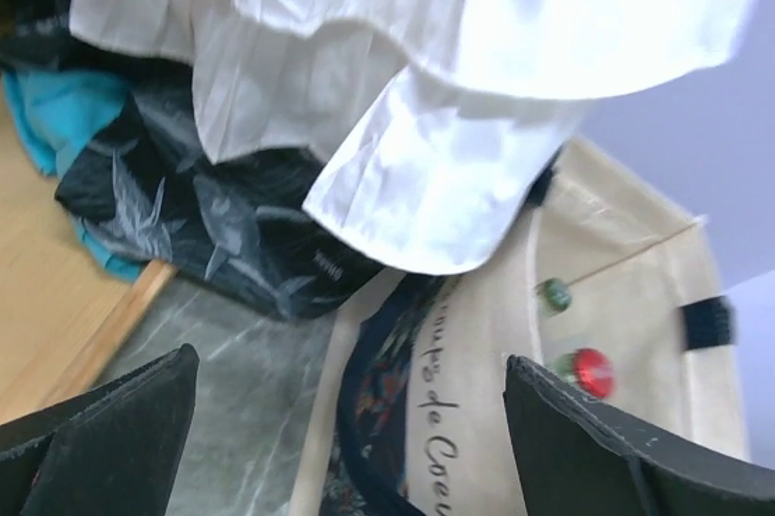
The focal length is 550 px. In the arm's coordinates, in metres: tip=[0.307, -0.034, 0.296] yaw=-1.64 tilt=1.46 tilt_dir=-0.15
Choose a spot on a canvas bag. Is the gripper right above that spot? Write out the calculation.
Canvas bag: at (421, 347)
Going straight down, the gripper lands at: (122, 513)
Offset right in the picture ≈ 0.116 m
Offset up in the picture ≈ 0.083 m
Picture right, in the arm's axes = (cos(yaw), sin(yaw)) = (cos(-1.64), sin(-1.64)) = (-0.069, -0.998)
Picture up, in the arm's axes = (-sin(yaw), cos(yaw)) = (0.998, -0.069)
Move = offset right × picture right + offset up × picture up = 0.116 × (-0.069, -0.998) + 0.083 × (0.998, -0.069) = (0.075, -0.121) m
Target = tip + move = (0.307, -0.034) + (0.075, -0.121) = (0.382, -0.155) m
Length of the move = √(0.075² + (-0.121)²) = 0.142 m
Lined up (within 0.02 m)? 0.142 ≥ 0.02, so no
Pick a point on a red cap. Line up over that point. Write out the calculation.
Red cap: at (591, 368)
Going straight down, the gripper lands at: (122, 513)
Offset right in the picture ≈ 0.162 m
Offset up in the picture ≈ 0.052 m
Picture right, in the arm's axes = (cos(yaw), sin(yaw)) = (cos(-1.64), sin(-1.64)) = (-0.069, -0.998)
Picture up, in the arm's axes = (-sin(yaw), cos(yaw)) = (0.998, -0.069)
Move = offset right × picture right + offset up × picture up = 0.162 × (-0.069, -0.998) + 0.052 × (0.998, -0.069) = (0.041, -0.165) m
Target = tip + move = (0.307, -0.034) + (0.041, -0.165) = (0.348, -0.199) m
Length of the move = √(0.041² + (-0.165)²) = 0.170 m
Lined up already (within 0.02 m)? 0.170 ≥ 0.02, so no
